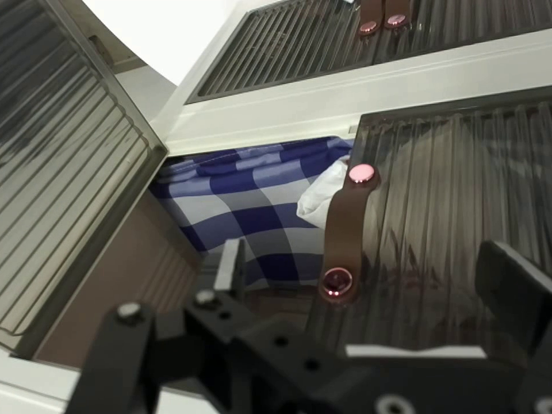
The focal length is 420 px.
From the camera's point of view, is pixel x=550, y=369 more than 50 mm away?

Yep

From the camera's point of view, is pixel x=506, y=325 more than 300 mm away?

Nope

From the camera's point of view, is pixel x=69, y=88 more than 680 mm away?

Nope

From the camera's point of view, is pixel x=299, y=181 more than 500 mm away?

Nope

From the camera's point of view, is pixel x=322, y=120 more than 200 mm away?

Yep

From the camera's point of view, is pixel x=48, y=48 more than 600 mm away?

Nope

